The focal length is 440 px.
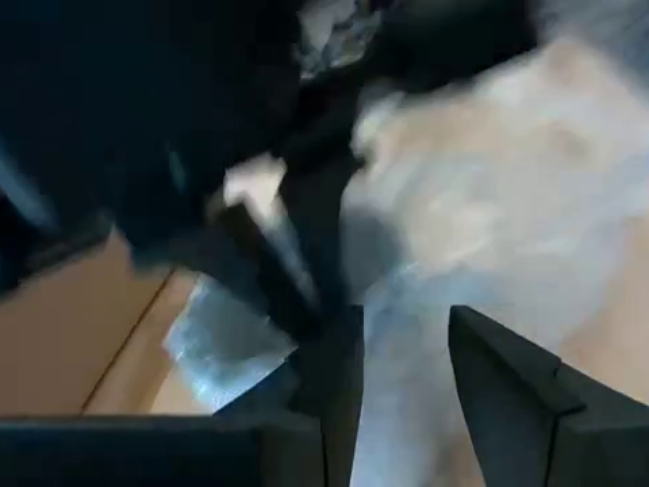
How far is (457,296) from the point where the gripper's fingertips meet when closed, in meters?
0.144

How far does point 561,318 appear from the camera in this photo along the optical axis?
0.208 meters

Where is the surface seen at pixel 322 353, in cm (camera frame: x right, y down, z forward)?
(0.0, 1.9, 7.7)

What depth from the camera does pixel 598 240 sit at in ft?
0.763

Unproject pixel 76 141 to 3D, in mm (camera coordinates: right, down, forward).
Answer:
(-40, -17, 75)

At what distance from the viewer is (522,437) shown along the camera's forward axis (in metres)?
0.064

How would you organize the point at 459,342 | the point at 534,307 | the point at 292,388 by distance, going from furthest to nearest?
the point at 534,307
the point at 459,342
the point at 292,388

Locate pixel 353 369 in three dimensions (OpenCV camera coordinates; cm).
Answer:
(0.5, 2.3, 8.0)

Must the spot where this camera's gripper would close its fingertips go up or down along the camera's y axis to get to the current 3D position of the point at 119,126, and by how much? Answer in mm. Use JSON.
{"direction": "up", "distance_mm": 40}

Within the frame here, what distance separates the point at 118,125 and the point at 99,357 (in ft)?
1.012

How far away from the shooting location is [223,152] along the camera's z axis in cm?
8.8

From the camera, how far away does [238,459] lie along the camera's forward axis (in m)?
0.036

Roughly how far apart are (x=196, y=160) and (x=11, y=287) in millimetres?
69

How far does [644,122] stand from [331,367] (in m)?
0.317

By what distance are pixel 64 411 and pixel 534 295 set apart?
0.314 metres

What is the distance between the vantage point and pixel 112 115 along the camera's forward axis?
7.6 centimetres

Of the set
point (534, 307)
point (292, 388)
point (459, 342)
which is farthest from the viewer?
point (534, 307)

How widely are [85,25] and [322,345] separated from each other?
0.205 feet

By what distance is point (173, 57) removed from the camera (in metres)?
0.075

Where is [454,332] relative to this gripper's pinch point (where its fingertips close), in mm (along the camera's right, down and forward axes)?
(9, 0, -11)

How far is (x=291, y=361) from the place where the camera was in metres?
0.075

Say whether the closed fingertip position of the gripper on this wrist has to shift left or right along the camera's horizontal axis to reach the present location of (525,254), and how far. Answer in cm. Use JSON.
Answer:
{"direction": "right", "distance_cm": 9.6}

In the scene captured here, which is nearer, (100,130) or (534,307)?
(100,130)

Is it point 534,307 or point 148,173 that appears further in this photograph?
point 534,307

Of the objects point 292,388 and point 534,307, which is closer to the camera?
point 292,388

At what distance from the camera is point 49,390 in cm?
30.7

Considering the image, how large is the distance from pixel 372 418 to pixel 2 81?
19.3cm
